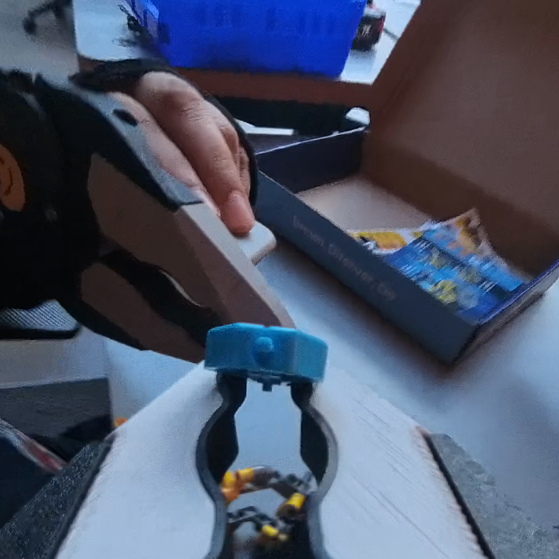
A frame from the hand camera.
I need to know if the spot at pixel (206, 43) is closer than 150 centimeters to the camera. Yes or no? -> yes
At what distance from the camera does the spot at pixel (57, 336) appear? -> In this image, the depth of the spot at pixel (57, 336) is roughly 45.3 centimeters.
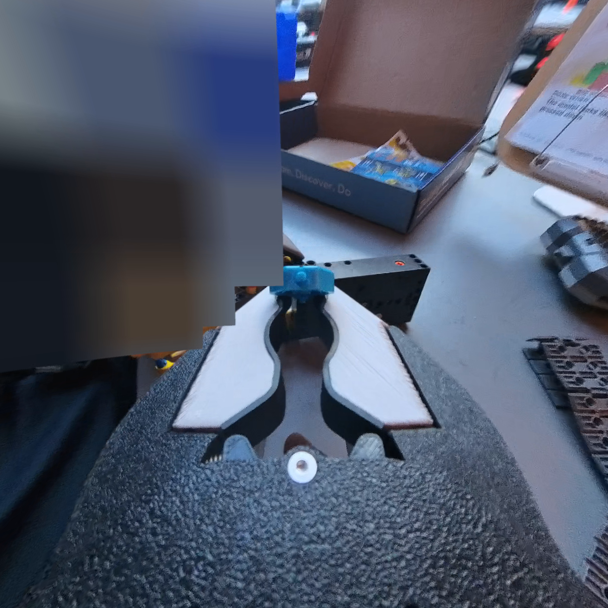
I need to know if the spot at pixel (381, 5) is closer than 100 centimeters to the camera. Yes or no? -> yes
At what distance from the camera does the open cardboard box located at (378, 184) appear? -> In this image, the depth of the open cardboard box located at (378, 184) is roughly 29.5 centimeters.
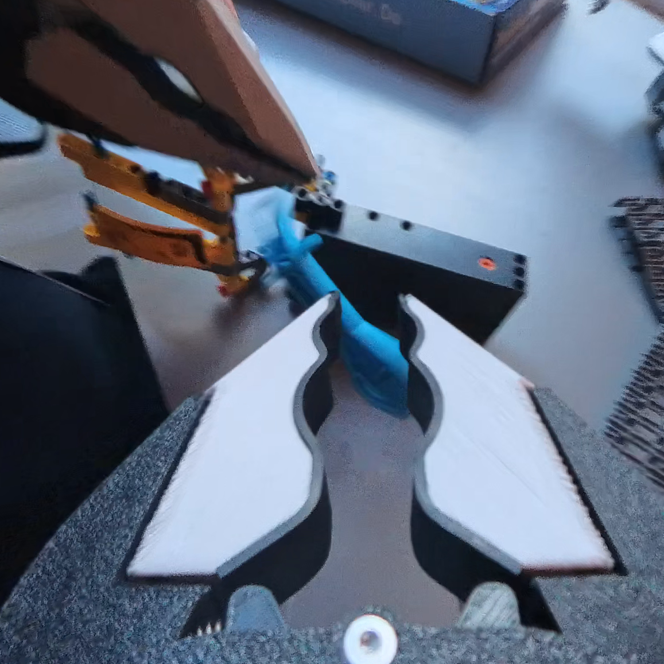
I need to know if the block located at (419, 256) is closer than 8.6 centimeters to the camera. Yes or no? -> no
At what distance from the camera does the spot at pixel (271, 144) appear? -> In this image, the depth of the spot at pixel (271, 144) is roughly 17.0 centimeters.
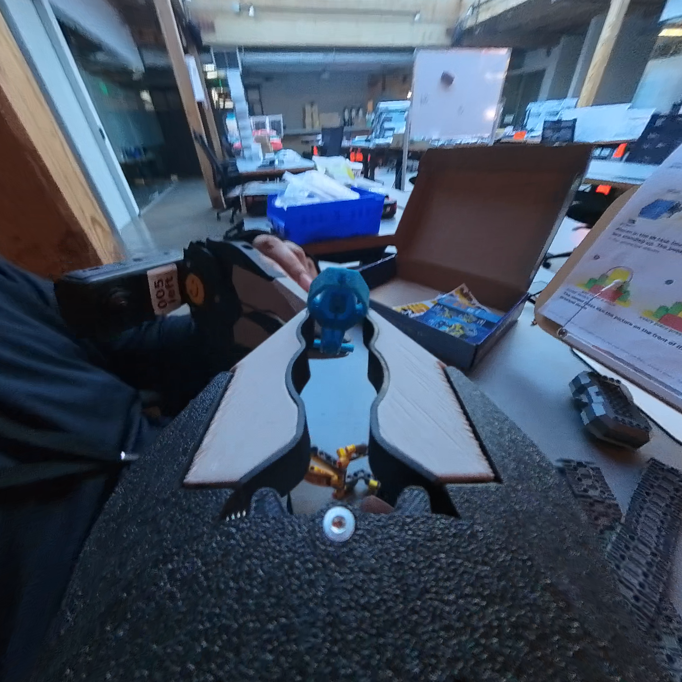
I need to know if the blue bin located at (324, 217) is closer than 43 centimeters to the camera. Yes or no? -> no
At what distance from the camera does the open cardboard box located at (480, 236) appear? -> In this image, the depth of the open cardboard box located at (480, 236) is roughly 62.1 centimeters.
